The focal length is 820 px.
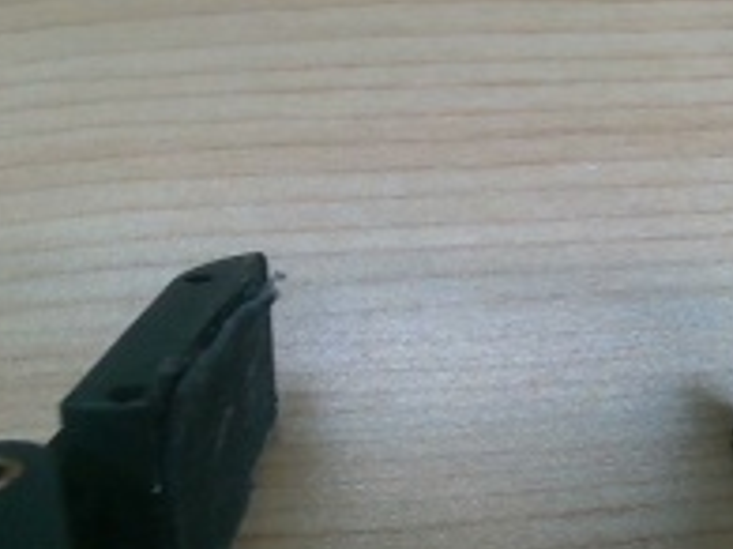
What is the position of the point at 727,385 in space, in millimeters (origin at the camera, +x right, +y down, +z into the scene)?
(48, 15, 105)

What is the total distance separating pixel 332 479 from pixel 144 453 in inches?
1.66

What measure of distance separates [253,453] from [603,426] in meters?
0.046

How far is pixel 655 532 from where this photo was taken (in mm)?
97

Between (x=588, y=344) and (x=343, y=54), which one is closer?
(x=588, y=344)

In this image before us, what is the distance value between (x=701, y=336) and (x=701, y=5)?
2.61 inches

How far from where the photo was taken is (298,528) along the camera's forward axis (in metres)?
0.100

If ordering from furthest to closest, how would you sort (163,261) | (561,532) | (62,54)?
1. (62,54)
2. (163,261)
3. (561,532)

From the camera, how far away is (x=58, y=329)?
4.58 inches

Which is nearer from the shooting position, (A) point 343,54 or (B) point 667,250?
(B) point 667,250

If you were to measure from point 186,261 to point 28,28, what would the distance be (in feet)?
0.192

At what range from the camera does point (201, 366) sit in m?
0.072

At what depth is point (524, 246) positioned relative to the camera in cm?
11.8

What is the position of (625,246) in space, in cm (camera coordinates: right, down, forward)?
(3.8, -0.4, 11.7)

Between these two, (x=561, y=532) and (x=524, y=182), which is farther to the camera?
(x=524, y=182)

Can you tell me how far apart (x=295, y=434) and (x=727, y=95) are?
8.8 cm

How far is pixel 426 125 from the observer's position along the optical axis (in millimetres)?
130

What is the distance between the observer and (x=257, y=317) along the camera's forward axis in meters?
0.087

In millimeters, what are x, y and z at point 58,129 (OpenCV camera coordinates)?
(-49, -23, 135)

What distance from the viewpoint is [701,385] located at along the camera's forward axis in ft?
0.346

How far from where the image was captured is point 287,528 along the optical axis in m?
0.100

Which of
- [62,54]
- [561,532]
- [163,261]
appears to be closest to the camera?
[561,532]
